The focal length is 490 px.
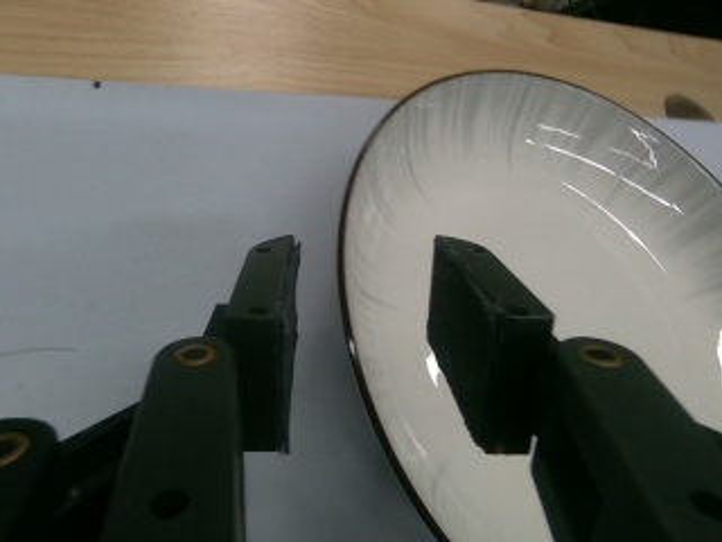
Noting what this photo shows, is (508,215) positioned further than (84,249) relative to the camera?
Yes

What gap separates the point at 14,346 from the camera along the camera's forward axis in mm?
109

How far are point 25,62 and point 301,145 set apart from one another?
0.101 meters

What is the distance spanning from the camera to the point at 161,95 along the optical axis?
155mm

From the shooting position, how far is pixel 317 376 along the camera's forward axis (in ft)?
0.447

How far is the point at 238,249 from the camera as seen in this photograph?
143mm

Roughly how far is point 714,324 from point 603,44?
0.223 meters

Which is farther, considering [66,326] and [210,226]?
[210,226]

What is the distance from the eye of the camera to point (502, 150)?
7.45 inches

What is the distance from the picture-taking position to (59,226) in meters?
0.125

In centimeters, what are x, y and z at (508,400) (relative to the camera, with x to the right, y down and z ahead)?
(2.3, 2.1, 8.1)

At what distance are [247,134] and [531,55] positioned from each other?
8.33 inches

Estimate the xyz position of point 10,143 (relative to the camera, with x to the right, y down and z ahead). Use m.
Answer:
(-0.099, -0.036, 0.128)

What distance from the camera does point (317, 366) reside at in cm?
13.7

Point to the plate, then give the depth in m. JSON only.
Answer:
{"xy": [603, 213], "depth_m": 0.207}

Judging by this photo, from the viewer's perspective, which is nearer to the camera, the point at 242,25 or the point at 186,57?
the point at 186,57

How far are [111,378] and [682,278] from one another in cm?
20.8

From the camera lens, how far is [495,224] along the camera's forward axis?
7.26 inches
